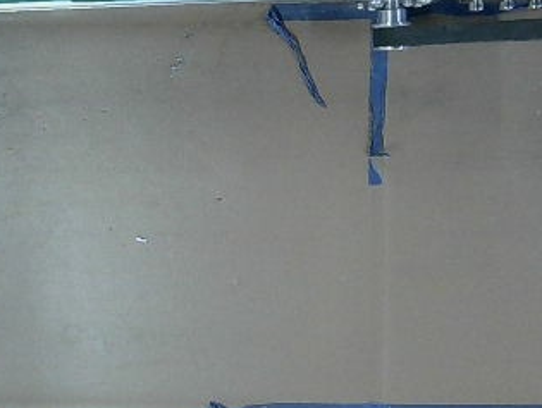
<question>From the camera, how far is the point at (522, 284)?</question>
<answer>19.0 in, roughly.</answer>
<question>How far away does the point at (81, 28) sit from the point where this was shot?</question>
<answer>I'd say 18.2 in.</answer>
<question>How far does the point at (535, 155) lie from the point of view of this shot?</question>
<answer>Estimated at 18.6 in.</answer>
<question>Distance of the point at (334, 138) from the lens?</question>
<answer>It's roughly 18.5 in from the lens.</answer>
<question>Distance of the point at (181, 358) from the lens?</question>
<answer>Looks like 19.3 in.</answer>
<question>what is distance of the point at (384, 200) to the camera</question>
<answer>I'd say 18.7 in.</answer>
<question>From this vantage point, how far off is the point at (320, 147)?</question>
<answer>Depth: 18.6 in.</answer>
